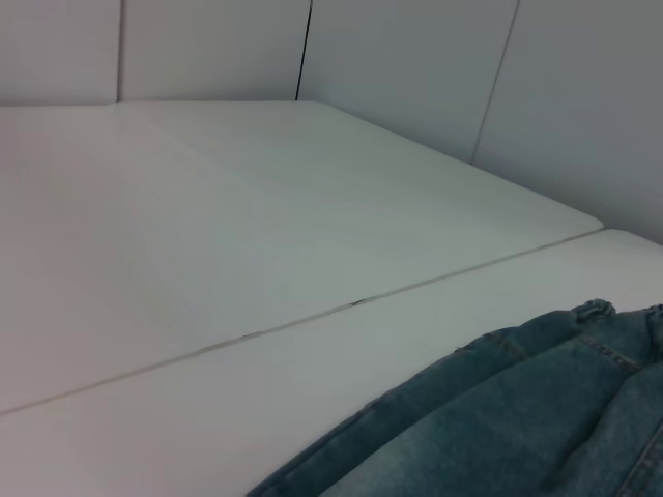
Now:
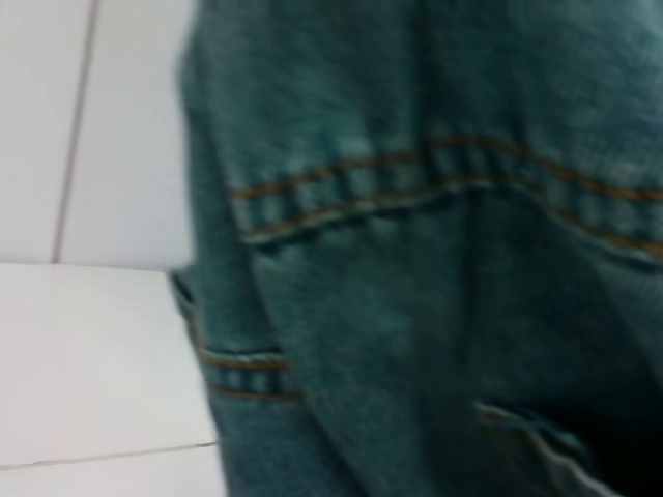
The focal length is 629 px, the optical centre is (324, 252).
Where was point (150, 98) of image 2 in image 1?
out of view
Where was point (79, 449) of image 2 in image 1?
[273, 319]
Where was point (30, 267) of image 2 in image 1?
[106, 109]
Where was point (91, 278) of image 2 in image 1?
[167, 117]
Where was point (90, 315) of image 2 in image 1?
[195, 166]
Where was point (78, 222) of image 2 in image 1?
[140, 56]
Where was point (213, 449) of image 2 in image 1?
[372, 308]
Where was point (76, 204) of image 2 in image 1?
[136, 37]
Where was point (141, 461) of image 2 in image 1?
[324, 325]
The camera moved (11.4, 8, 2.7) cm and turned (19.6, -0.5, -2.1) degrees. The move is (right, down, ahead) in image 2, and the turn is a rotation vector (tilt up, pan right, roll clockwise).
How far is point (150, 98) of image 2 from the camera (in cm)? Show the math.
Match in image 1: out of view, so can't triangulate
Depth ≈ 101.8 cm
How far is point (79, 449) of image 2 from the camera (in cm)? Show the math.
Match in image 1: (273, 319)
Lens distortion: small
Corrected for the turn = (273, 319) rotated by (-19.6, 0.5, 2.1) degrees = (267, 552)
Parallax in x = 267 - 79 = 188 px
Pixels from centre = 267 - 324 = -57 px
Depth = (focal length × move right - pixels from centre × move ahead) / parallax = (629 × 11.4 - (-57) × 2.7) / 188 = (7170.6 - (-153.9)) / 188 = 7324.5 / 188 = 39.0 cm
